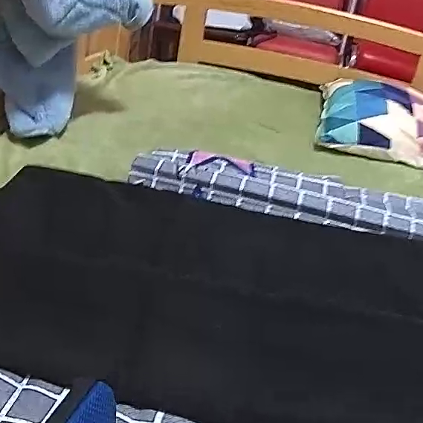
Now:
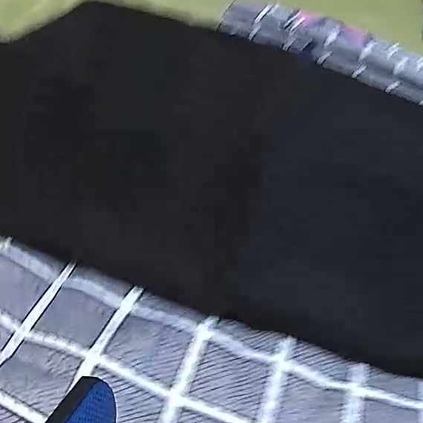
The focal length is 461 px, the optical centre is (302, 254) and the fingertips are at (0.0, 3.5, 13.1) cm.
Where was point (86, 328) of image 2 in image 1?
[41, 413]
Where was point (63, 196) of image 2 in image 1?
[21, 332]
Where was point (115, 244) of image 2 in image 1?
[57, 362]
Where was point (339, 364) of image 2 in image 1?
out of view
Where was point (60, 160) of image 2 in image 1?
[17, 306]
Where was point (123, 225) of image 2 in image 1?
[61, 348]
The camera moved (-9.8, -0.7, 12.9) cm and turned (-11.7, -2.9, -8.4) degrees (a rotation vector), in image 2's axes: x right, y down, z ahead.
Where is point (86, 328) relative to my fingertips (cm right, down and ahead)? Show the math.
In image 1: (41, 413)
Lens distortion: too large to triangulate
Depth ~ 21.1 cm
Right of the camera ~ -10.8 cm
Down from the camera ~ 3.7 cm
From the fingertips = (right, down, depth) - fingertips = (-10.8, 3.7, 21.1) - (0.0, 3.5, 13.1) = (-10.8, 0.2, 8.0) cm
Between the fingers? no
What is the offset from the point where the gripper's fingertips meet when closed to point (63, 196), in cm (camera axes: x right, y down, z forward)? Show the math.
In image 1: (21, 332)
Lens distortion: too large to triangulate
Depth ~ 25.0 cm
Right of the camera ~ -14.4 cm
Down from the camera ~ -3.5 cm
From the fingertips = (right, down, depth) - fingertips = (-14.4, -3.5, 25.0) - (0.0, 3.5, 13.1) = (-14.4, -7.0, 11.9) cm
Between the fingers? no
